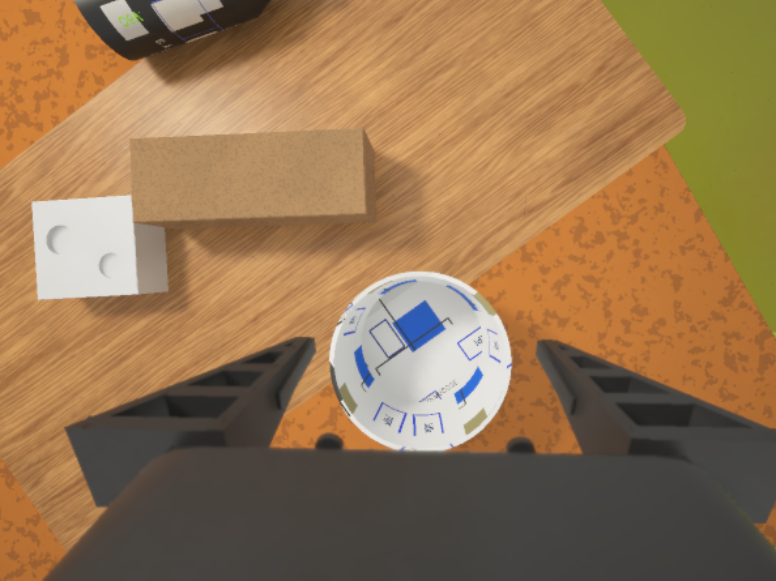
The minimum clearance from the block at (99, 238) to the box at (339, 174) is 1.4 centimetres.
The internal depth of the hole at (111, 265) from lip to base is 0.3 centimetres.
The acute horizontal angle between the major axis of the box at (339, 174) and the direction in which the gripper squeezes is 2°.
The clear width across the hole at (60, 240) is 2.4 centimetres.
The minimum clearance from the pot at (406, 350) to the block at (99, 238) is 16.9 centimetres.
